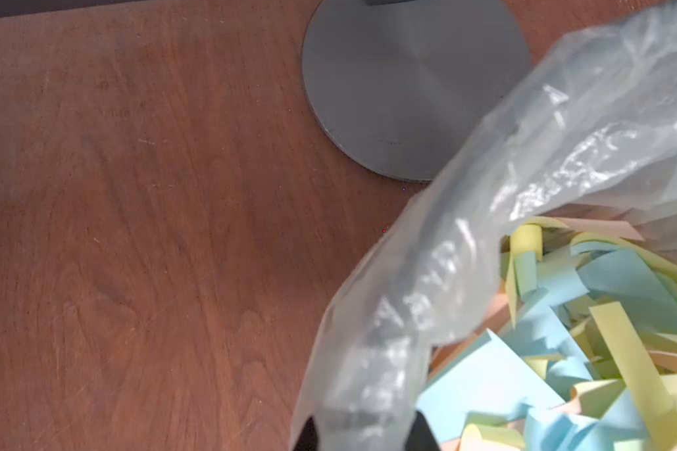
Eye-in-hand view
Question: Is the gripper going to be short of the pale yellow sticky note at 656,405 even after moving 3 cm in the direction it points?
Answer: Yes.

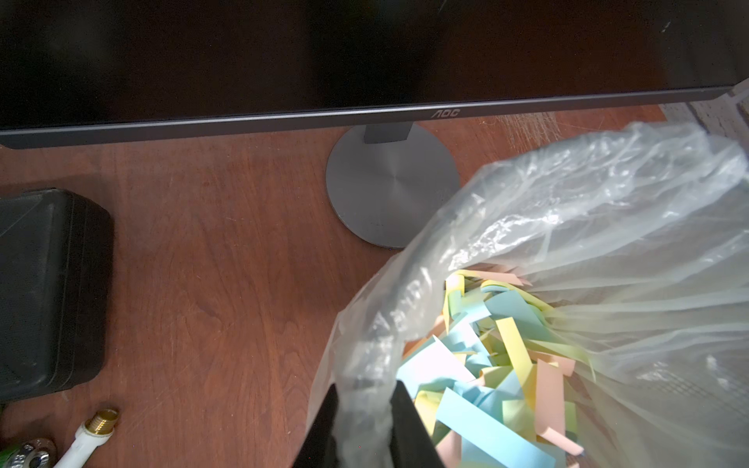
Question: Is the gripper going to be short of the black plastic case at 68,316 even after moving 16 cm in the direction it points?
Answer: No.

